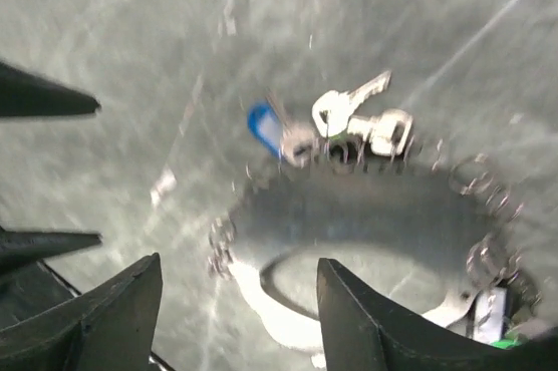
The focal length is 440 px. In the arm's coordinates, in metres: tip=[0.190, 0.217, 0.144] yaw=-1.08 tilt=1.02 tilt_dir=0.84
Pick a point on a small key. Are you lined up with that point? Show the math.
Small key: pixel (382, 130)
Where the gripper would land if lowered straight down: (359, 253)
Offset right in the image ≈ 0.015 m
Offset up in the image ≈ 0.076 m
Image right, in the arm's axes = (cos(yaw), sin(yaw)) = (cos(-1.08), sin(-1.08)) = (0.471, -0.882)
Image up, in the arm's axes = (-sin(yaw), cos(yaw)) = (0.882, 0.471)
Move = offset right × image right + offset up × image up = 0.015 × (0.471, -0.882) + 0.076 × (0.882, 0.471) = (0.074, 0.023) m
Goal = tip + move = (0.190, 0.217) + (0.074, 0.023) = (0.264, 0.240) m
Distance to move = √(0.074² + 0.023²) = 0.077 m
Lined up (within 0.02 m)? 0.077 ≥ 0.02, so no
